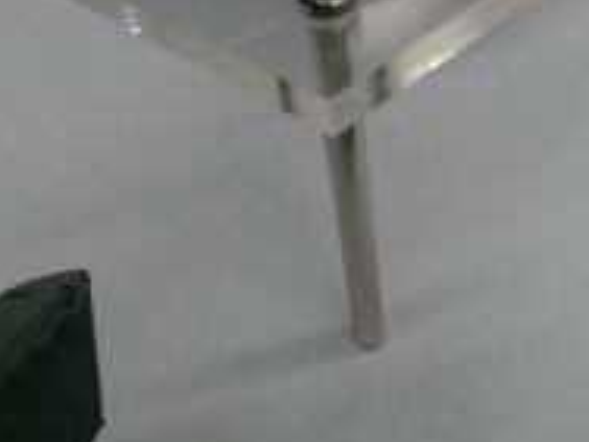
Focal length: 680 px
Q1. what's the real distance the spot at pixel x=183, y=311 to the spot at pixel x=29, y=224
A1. About 4 centimetres.

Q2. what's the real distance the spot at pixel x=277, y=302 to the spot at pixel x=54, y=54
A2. About 9 centimetres.

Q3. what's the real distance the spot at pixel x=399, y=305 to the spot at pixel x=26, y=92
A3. About 11 centimetres.

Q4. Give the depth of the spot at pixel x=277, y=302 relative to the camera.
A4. About 14 centimetres.

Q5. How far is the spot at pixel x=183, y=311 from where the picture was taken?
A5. About 14 centimetres.

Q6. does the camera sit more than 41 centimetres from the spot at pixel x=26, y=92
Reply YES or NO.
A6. NO.

